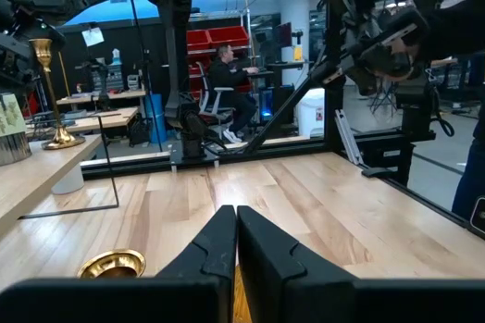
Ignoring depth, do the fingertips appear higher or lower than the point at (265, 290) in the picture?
Higher.

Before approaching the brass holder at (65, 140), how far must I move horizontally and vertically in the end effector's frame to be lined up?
Left: 24.1 cm; down: 6.3 cm.

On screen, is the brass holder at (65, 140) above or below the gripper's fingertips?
Above.

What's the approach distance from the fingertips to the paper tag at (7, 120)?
29.9 cm.

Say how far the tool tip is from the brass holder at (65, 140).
44.4 cm.

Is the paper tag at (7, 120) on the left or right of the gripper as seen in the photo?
Left.

